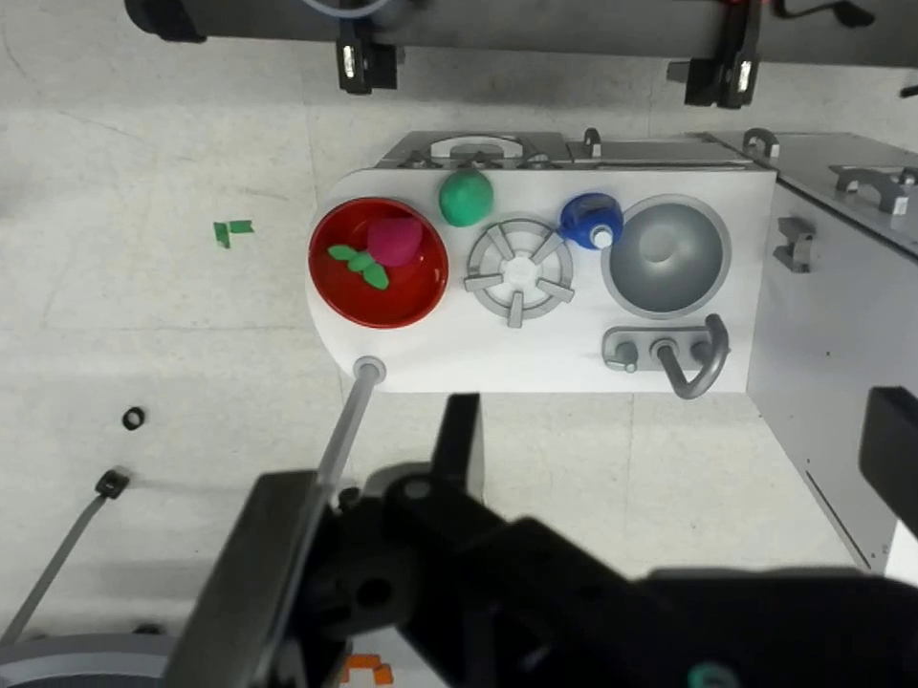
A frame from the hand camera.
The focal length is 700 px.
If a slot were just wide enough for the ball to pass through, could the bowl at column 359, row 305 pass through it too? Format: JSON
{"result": "no"}

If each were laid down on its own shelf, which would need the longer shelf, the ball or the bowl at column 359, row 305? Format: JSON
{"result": "the bowl"}

